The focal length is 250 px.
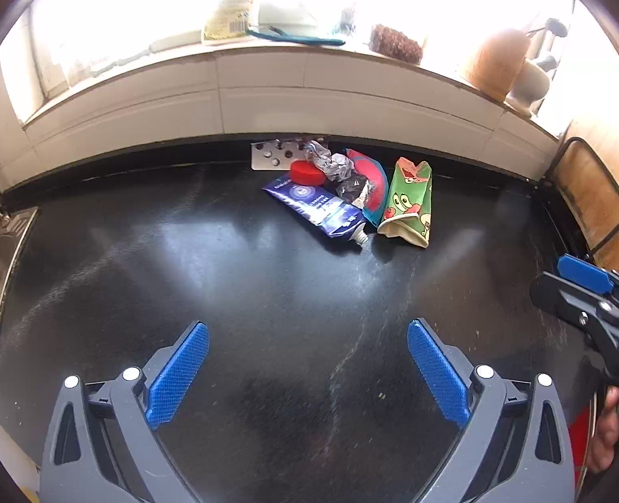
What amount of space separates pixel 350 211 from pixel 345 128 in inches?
5.46

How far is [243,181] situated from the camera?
31.6 cm

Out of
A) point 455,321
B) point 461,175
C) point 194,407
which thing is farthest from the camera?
point 461,175

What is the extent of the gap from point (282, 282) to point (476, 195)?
1.225 ft

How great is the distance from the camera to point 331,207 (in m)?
0.277

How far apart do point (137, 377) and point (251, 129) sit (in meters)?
0.333

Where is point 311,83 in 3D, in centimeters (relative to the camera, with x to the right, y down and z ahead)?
(0.4, -21.2, 26.0)

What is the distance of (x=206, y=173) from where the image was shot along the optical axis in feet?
1.054

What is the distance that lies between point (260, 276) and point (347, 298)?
0.089 metres

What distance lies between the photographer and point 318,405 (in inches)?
7.25

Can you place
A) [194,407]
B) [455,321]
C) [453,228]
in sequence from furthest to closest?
[453,228], [455,321], [194,407]

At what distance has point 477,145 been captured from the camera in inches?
12.97

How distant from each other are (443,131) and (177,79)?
392 millimetres

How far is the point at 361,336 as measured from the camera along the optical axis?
0.221 m

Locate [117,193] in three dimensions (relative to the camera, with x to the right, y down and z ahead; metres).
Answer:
(-0.299, -0.091, 0.290)

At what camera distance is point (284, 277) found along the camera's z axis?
24.7cm

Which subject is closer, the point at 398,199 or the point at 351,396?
the point at 351,396

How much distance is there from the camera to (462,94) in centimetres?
25.4

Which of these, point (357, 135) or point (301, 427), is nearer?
point (301, 427)

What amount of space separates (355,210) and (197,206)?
0.194 m

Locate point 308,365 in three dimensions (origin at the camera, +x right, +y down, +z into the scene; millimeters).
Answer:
(-1, 101, 202)

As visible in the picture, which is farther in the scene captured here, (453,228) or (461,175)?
(461,175)

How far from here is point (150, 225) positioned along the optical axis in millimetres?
265
